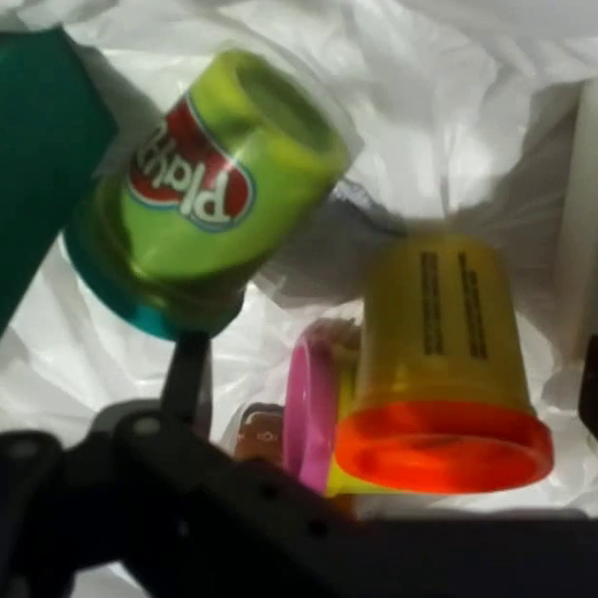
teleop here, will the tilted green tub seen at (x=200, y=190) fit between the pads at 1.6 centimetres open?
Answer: no
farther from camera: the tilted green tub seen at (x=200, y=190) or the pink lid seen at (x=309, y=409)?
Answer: the pink lid
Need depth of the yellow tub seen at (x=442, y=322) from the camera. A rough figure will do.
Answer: 7 inches
